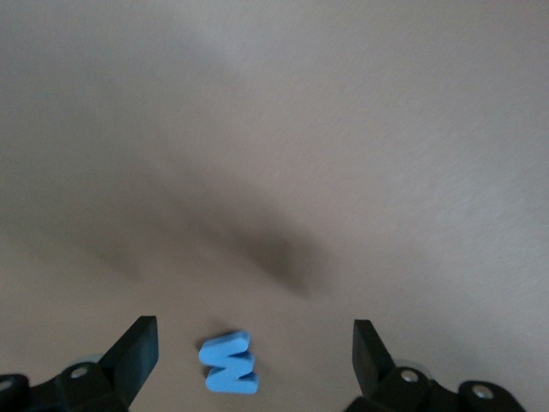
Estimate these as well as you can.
<question>If I'm looking through this camera, how far away is the spot at pixel (x=460, y=72)?
A. 16.3 cm
B. 10.0 cm
C. 3.8 cm
D. 6.1 cm</question>
<answer>A</answer>
<question>How far does the spot at pixel (x=67, y=390) lie from the point of view of this shot?
A. 21.4 cm
B. 9.5 cm
C. 14.3 cm</question>
<answer>B</answer>
<question>please estimate depth for the spot at pixel (x=280, y=369)
A. 10.6 cm
B. 5.5 cm
C. 20.5 cm</question>
<answer>C</answer>
<question>Give the depth of the spot at pixel (x=510, y=342) relative to the camera.
A. 6.9 cm
B. 11.5 cm
C. 4.2 cm
D. 19.2 cm</question>
<answer>D</answer>
<question>The spot at pixel (x=269, y=367) is how far from the camera?
A. 7.5 cm
B. 12.4 cm
C. 20.5 cm
D. 4.5 cm</question>
<answer>C</answer>
<question>Checking: how far is the spot at pixel (x=280, y=369) from the spot at pixel (x=460, y=72)?
A. 19.3 cm
B. 40.3 cm</question>
<answer>A</answer>
<question>From this vantage point, how far off is the spot at pixel (x=513, y=190)?
A. 11.0 cm
B. 43.1 cm
C. 17.3 cm
D. 27.3 cm</question>
<answer>C</answer>
<question>Looking at this photo, what's the depth of the spot at pixel (x=6, y=156)?
A. 7.9 cm
B. 28.8 cm
C. 18.7 cm
D. 12.2 cm</question>
<answer>C</answer>
